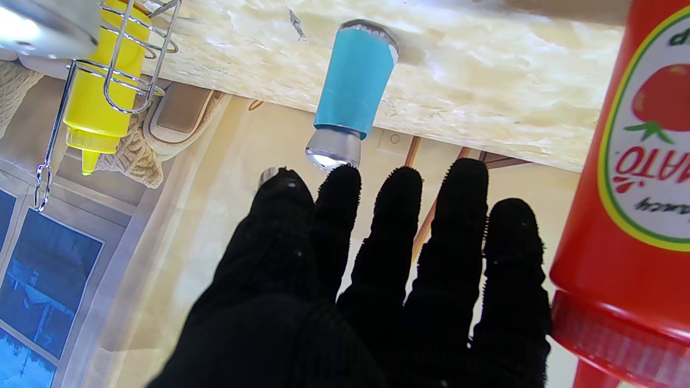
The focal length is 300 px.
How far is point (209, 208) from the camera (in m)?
0.49
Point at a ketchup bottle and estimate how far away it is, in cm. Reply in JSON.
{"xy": [636, 177], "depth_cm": 9.0}
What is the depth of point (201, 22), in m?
0.25
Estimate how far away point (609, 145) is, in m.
0.10
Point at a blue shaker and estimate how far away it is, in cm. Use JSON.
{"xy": [352, 85], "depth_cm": 18.1}
